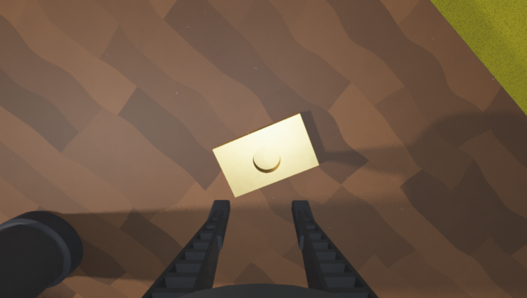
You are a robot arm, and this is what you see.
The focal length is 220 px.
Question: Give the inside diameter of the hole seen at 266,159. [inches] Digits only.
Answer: 1.1

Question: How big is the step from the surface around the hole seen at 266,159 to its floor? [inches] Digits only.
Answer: 0.5

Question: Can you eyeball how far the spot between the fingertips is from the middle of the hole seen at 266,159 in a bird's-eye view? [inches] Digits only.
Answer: 0.4

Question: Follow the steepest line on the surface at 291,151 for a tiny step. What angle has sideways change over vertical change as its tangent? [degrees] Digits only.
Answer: 90

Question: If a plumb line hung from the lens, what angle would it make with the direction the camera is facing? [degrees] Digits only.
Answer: 12

